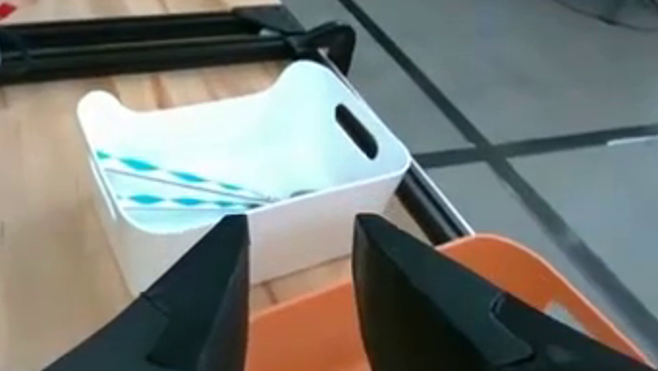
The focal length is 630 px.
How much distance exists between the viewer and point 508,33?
8.990ft

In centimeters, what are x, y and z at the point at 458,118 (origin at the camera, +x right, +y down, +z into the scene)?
(43.1, -23.0, 218.2)

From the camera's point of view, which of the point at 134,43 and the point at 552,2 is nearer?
the point at 134,43

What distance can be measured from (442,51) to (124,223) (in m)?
2.33

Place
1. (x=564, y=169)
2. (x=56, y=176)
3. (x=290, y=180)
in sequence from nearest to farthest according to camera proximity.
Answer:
(x=56, y=176)
(x=290, y=180)
(x=564, y=169)

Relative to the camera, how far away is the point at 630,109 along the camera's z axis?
246.8 centimetres

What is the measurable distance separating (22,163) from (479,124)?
189.7cm

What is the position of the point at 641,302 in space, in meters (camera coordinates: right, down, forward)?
(0.794, 0.295, 1.729)

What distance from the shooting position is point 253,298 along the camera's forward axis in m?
0.41

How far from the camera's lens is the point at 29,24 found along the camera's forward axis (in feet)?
1.82

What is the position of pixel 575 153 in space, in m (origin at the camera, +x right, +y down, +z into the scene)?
(0.809, -0.111, 2.176)

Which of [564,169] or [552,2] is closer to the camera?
[564,169]

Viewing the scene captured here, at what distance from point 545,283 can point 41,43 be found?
1.506ft

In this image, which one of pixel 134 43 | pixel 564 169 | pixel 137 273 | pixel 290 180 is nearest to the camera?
pixel 137 273

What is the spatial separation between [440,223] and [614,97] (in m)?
2.29

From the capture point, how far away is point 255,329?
0.31m

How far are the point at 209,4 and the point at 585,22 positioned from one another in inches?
106.98

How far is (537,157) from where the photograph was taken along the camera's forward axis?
2.11 metres

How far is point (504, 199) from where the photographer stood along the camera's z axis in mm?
1917

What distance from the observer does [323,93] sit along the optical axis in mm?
484

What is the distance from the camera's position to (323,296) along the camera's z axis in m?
0.33

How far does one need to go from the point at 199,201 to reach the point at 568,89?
90.83 inches

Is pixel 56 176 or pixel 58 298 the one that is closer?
pixel 58 298
